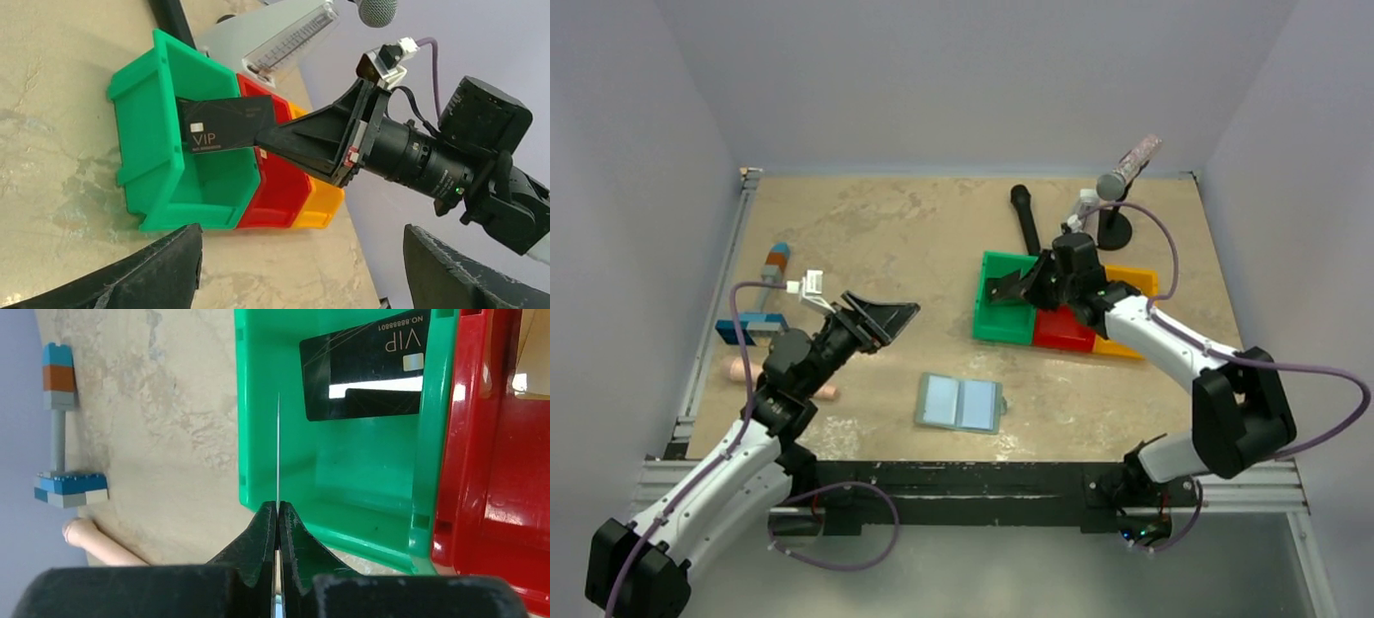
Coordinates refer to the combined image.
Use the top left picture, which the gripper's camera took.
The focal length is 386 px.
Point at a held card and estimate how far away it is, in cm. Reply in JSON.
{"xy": [222, 126], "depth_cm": 36.2}
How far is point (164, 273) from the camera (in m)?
0.110
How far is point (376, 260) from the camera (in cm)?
84.9
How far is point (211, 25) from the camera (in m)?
0.616
